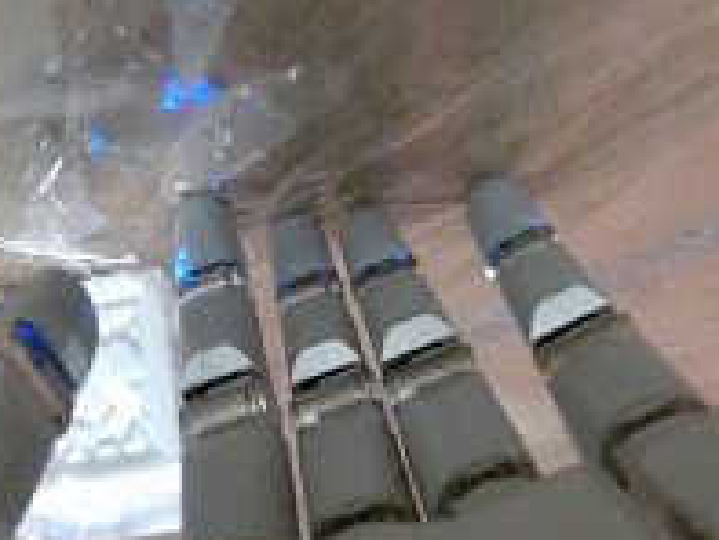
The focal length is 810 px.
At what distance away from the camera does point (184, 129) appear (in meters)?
0.13

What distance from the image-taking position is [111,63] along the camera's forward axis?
11.8 cm

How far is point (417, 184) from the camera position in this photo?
14.7cm

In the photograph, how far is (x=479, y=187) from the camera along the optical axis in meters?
0.15

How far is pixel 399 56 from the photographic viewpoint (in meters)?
0.12

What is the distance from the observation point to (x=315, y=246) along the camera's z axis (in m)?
0.15

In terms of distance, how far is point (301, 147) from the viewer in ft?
0.45

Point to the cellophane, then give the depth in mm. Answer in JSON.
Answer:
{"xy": [129, 85], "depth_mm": 121}

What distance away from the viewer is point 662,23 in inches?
4.91
